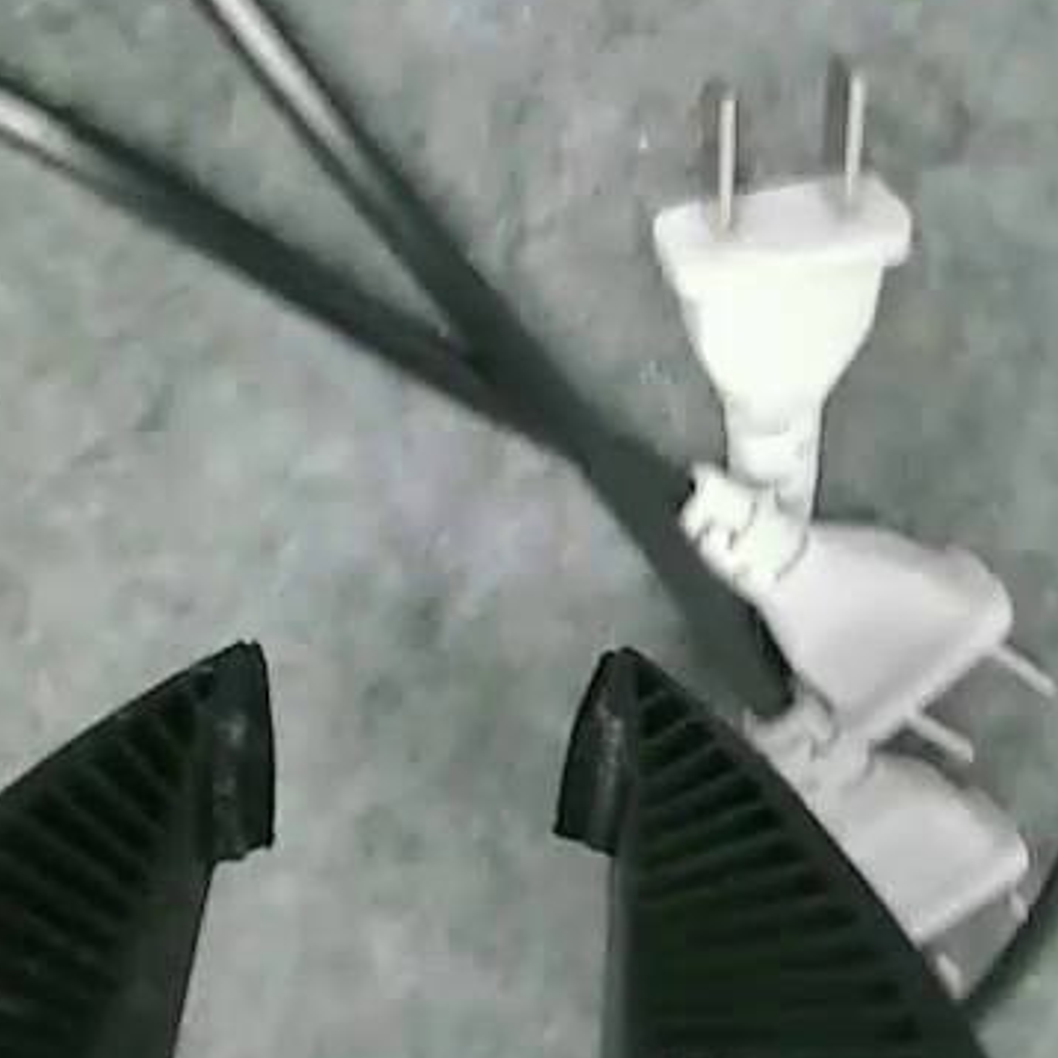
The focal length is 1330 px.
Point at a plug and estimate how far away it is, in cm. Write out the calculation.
Location: (778, 264)
Edge pixels: (655, 225), (877, 308)
Apparent size = √((877 − 655)² + (308 − 225)²) = 237 px
Actual size ≈ 2.5 cm
Distance = focal length × actual size / apparent size = 1330 × 2.5 / 237 = 14.0 cm
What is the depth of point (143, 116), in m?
0.137
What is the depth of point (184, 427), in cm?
15.2
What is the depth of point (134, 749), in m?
0.110
